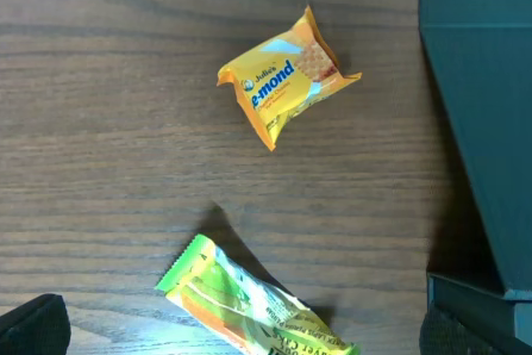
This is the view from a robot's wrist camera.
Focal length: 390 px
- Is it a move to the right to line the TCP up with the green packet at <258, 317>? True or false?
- true
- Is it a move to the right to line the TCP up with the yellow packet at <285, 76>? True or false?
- true
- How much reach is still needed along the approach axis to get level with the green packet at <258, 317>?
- Looks like 104 mm.
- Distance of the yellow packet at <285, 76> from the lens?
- The depth is 236 mm.
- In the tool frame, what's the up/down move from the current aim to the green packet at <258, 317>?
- I'd say 106 mm down.
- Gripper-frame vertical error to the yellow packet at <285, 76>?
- Target offset 25 mm up.
